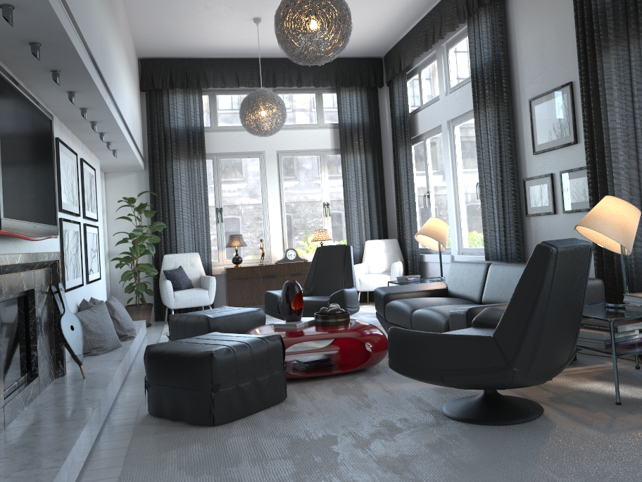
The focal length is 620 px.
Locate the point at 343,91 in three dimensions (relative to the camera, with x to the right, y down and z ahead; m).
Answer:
(0.31, -2.01, 8.28)

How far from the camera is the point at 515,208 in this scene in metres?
5.39

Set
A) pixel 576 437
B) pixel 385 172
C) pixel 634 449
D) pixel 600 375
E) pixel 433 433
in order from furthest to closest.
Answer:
pixel 385 172 → pixel 600 375 → pixel 433 433 → pixel 576 437 → pixel 634 449

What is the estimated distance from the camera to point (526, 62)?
5157 mm

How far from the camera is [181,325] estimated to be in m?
4.85

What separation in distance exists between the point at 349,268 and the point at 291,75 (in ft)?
10.8

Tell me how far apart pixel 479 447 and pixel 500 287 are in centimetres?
202

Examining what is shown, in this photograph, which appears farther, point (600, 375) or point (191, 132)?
point (191, 132)

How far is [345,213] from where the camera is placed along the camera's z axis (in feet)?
27.1

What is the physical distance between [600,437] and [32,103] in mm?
3098

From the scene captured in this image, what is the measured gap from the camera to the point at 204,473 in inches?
98.7

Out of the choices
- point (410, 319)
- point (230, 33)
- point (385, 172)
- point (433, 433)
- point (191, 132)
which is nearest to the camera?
point (433, 433)

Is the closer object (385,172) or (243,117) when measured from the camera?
(243,117)

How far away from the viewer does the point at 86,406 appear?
10.2ft

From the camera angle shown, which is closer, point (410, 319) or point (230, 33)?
point (410, 319)

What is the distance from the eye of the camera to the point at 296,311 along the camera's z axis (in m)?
4.29

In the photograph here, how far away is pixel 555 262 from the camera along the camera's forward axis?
8.50 ft

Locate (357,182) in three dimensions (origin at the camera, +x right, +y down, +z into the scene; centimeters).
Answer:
(49, -79, 830)

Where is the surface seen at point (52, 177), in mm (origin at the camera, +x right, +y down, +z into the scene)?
(-1558, -370, 3614)

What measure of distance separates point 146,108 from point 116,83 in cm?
309

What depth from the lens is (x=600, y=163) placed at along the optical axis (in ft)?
13.7

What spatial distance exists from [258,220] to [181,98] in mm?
1839

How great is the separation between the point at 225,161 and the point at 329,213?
152 cm
